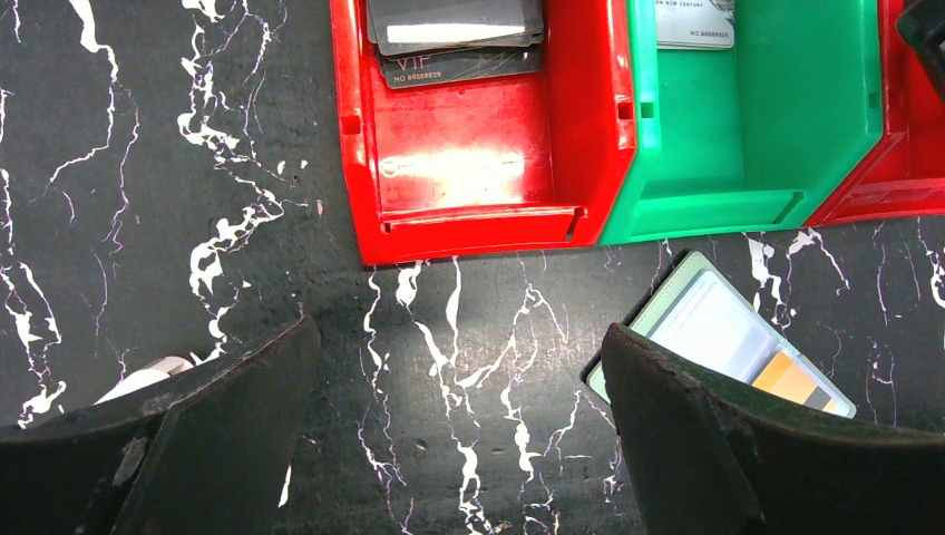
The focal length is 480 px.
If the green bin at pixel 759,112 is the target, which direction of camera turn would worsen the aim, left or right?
Left.

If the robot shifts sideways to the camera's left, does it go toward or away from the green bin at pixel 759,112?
Away from.

